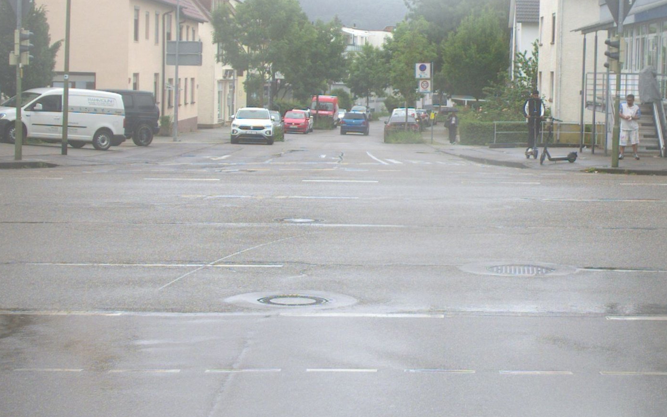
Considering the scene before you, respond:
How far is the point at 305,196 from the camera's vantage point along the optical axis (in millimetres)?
27480

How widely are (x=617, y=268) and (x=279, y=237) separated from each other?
469 cm

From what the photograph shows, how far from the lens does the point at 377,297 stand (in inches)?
641

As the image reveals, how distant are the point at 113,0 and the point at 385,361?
189 feet

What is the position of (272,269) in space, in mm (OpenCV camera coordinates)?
(-685, 680, 18485)

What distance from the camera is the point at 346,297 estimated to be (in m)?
16.3

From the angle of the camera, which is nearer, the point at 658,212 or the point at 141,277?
the point at 141,277

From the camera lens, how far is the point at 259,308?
51.0ft

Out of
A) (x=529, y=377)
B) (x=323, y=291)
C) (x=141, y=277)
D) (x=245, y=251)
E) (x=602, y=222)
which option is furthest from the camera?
(x=602, y=222)

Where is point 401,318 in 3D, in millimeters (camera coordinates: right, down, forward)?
(625, 1004, 15052)

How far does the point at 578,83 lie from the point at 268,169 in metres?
43.2

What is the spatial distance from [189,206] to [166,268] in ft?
23.0

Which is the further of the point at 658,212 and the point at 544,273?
the point at 658,212

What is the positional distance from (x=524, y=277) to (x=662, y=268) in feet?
6.09

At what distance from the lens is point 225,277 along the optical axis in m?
17.8

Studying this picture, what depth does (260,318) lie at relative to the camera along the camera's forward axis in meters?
15.0

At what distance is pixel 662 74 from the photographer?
4682 cm

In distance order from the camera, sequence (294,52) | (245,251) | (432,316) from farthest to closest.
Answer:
(294,52) > (245,251) > (432,316)

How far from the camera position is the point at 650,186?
30146 mm

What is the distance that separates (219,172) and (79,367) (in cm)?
2193

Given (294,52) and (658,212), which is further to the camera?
(294,52)

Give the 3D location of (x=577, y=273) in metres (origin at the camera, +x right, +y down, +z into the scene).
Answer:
(2.74, 0.72, 18.30)

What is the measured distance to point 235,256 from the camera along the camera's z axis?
63.7 feet
